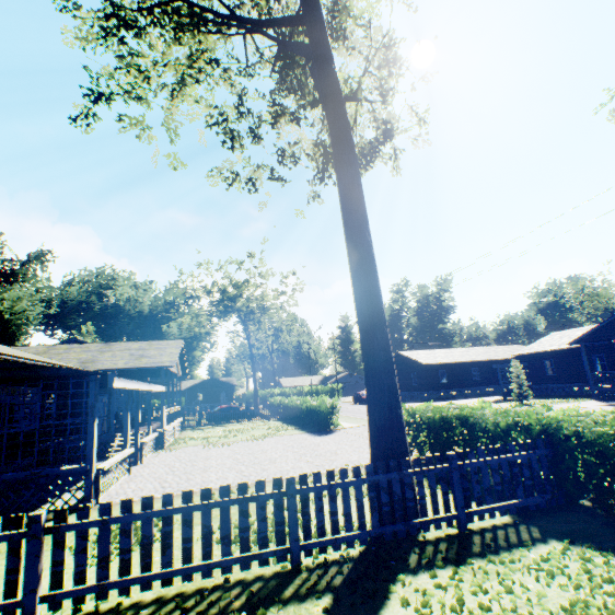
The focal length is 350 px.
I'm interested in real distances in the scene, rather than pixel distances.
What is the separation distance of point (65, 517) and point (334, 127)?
8.50m

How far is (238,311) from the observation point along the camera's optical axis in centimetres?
5131

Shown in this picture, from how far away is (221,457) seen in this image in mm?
15014

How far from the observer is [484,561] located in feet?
16.3

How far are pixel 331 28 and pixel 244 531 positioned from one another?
49.1ft

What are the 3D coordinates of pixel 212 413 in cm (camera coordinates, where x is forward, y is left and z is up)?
(3096, 843, -946)

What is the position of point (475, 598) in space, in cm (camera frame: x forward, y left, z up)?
(418, -205, -355)

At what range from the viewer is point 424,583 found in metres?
4.56

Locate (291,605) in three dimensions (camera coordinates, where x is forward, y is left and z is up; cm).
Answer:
(432, 20, -376)

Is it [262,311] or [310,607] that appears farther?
[262,311]

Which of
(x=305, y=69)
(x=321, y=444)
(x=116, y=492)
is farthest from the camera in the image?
(x=321, y=444)

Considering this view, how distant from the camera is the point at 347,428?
2152cm

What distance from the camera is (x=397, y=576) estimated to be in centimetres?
466

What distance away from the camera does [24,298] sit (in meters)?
41.9

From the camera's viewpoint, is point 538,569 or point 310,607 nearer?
point 310,607

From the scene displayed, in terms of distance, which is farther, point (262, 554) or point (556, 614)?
point (262, 554)

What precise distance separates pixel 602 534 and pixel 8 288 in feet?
194

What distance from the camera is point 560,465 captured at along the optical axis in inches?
258

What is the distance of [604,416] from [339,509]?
538 cm

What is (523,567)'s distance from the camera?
15.6 feet

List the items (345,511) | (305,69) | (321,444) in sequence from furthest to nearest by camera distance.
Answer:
1. (321,444)
2. (305,69)
3. (345,511)

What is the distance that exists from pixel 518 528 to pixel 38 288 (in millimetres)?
62122

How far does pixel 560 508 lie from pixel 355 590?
4828mm
